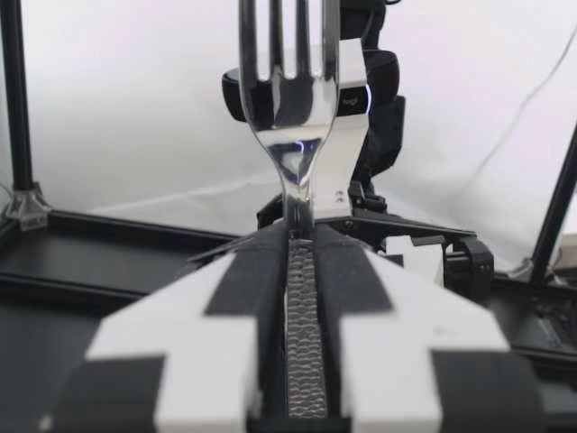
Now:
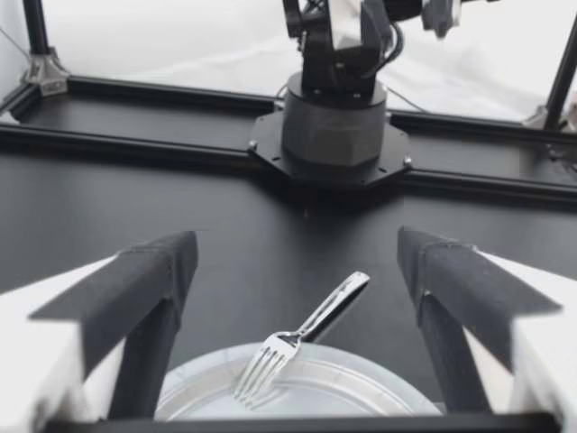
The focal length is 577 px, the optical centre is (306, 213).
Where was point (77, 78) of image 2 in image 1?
[59, 214]
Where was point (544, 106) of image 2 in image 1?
[529, 259]
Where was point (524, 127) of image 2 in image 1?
[510, 280]
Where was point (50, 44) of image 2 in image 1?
[34, 179]
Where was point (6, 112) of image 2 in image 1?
out of view
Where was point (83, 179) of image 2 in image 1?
[51, 334]
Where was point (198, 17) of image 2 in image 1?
[187, 152]
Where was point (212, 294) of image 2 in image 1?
out of view
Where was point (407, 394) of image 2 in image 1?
out of view
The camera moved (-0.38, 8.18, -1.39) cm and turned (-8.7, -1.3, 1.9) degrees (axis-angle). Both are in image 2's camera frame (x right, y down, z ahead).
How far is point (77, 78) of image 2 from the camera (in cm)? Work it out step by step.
Same point in image 1: (59, 214)
Lens distortion: small
Corrected for the turn = (59, 214) rotated by (8.7, 1.3, -1.9) degrees = (71, 134)
Parallax in y = 134 − 78 = 56 px
Pixels from centre = 134 − 213 = -79 px
Depth = (focal length × move down − pixels from centre × move ahead) ÷ parallax = (577 × 8.18 − (-79) × (-1.39)) ÷ 56 = (4719.86 − 109.81) ÷ 56 = 4610.05 ÷ 56 = 82.3 cm
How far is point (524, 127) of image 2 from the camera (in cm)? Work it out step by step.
Same point in image 1: (510, 280)
Lens distortion: small
Corrected for the turn = (510, 280) rotated by (8.7, 1.3, -1.9) degrees = (524, 185)
Parallax in y = 185 − 127 = 58 px
Pixels from centre = 185 − 213 = -28 px
Depth = (focal length × move down − pixels from centre × move ahead) ÷ parallax = (577 × 8.18 − (-28) × (-1.39)) ÷ 58 = (4719.86 − 38.92) ÷ 58 = 4680.94 ÷ 58 = 80.7 cm
